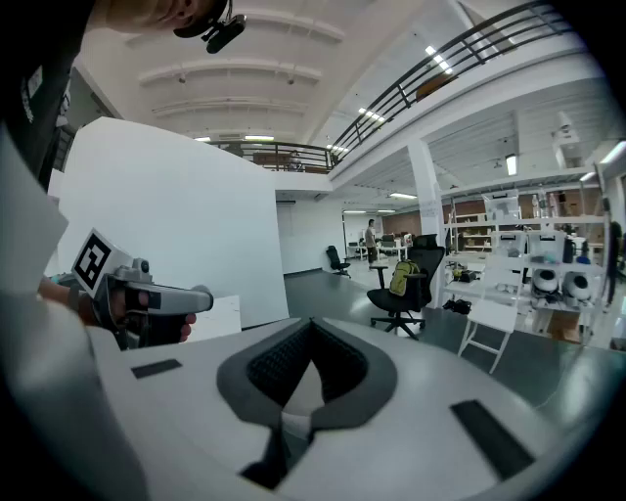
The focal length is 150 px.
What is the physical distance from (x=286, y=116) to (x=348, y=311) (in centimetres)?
673.4

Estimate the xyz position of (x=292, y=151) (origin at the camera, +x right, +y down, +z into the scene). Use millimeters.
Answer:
(-553, -2492, 3398)

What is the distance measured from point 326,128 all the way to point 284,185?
358.8 cm

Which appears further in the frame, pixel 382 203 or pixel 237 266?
pixel 382 203

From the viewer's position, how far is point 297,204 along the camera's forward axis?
471.2 cm

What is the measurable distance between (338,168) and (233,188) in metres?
2.49

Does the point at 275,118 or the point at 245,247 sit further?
the point at 275,118

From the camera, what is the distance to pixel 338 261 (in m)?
4.94

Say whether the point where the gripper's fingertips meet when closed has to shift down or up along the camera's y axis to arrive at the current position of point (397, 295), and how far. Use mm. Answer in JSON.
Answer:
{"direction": "down", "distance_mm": 435}

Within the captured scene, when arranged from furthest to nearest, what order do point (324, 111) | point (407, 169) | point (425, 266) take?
1. point (324, 111)
2. point (407, 169)
3. point (425, 266)

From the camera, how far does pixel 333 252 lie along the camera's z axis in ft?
16.42

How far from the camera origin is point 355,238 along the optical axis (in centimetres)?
560.5

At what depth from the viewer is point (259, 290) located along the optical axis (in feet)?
5.72

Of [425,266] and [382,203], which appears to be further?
[382,203]

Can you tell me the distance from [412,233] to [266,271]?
5.51 m

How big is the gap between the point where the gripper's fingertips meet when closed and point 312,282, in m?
3.79

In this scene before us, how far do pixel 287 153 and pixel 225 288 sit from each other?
11.869 ft

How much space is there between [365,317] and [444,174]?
12.903ft

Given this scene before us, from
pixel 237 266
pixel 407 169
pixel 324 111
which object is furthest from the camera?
pixel 324 111

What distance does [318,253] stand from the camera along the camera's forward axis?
5.02 m

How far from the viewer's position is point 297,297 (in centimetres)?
278.9

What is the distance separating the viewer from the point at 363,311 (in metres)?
2.02

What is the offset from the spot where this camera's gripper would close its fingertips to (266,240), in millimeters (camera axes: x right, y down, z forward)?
(-583, -147, 1665)

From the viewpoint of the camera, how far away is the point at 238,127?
4.67 metres

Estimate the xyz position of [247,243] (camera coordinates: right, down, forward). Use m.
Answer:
(-0.794, -0.056, 1.680)

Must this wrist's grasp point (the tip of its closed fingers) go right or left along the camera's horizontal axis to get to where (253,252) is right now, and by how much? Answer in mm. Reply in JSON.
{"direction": "left", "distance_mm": 725}

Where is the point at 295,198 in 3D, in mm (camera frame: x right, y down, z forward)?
(-604, -1620, 4658)
